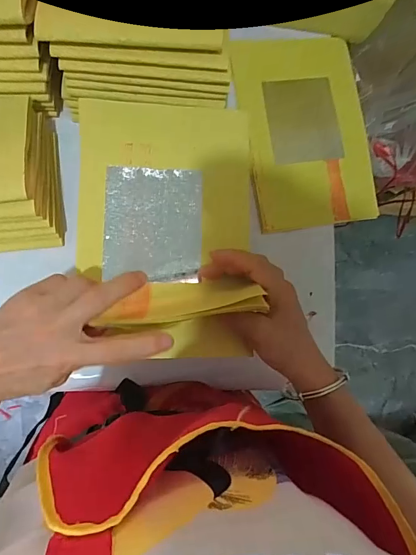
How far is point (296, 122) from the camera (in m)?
0.45
